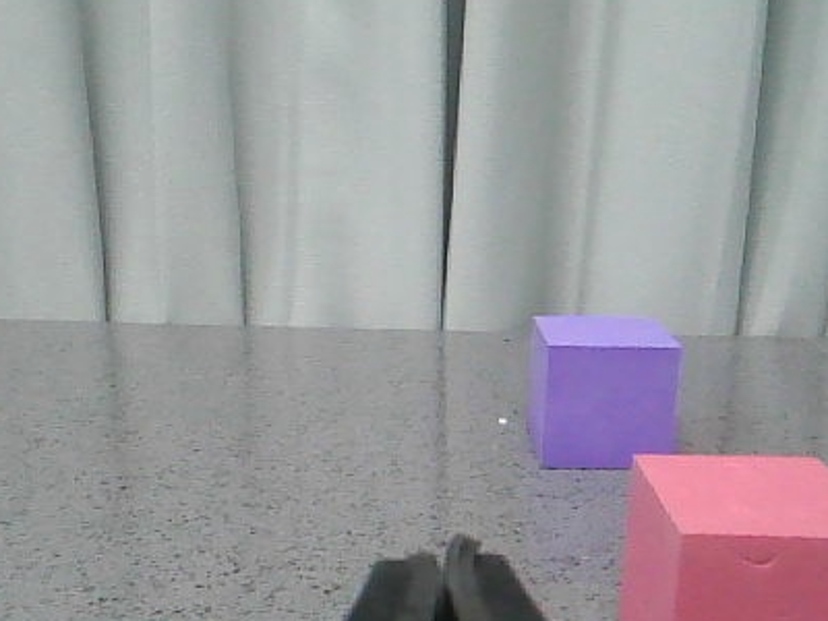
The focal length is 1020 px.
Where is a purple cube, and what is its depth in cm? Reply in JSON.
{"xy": [605, 373], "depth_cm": 46.3}
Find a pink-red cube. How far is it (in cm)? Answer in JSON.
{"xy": [760, 564], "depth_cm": 27.2}
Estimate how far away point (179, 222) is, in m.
0.693
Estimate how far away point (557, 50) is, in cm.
67.1
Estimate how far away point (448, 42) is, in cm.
67.6
